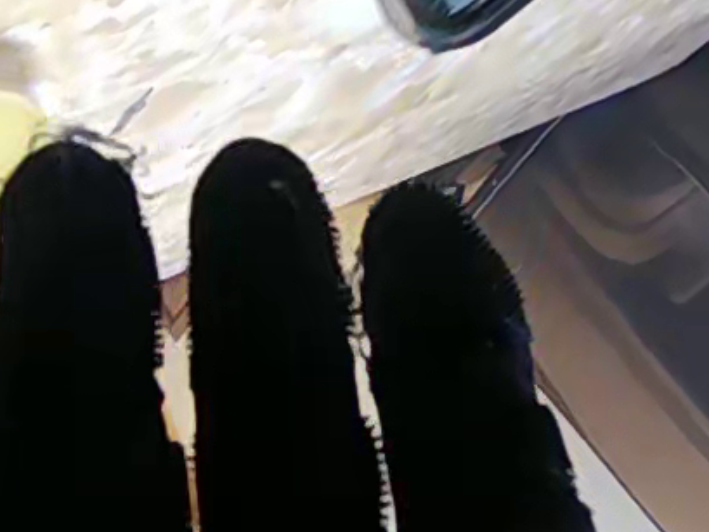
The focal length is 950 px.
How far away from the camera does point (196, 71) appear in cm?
33.6

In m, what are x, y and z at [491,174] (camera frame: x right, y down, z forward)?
(0.111, -0.076, 0.766)

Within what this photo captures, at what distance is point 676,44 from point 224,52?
56.9 cm

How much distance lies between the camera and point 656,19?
669 millimetres

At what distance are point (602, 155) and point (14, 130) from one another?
25.97 inches

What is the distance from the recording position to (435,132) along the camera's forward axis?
61.8 centimetres

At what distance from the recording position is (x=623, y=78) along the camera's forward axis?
791 mm

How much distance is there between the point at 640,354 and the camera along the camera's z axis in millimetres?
737

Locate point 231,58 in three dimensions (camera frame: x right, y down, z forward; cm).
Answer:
(-4.4, -7.5, 33.8)

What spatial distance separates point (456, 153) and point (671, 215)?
9.33 inches

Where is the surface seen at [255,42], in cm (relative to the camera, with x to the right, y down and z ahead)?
(-3.6, -8.1, 34.0)

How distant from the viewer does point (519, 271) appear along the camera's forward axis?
72.6 centimetres

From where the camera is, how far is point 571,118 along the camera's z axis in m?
0.838

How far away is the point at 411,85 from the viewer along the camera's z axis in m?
0.491

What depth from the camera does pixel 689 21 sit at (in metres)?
0.730
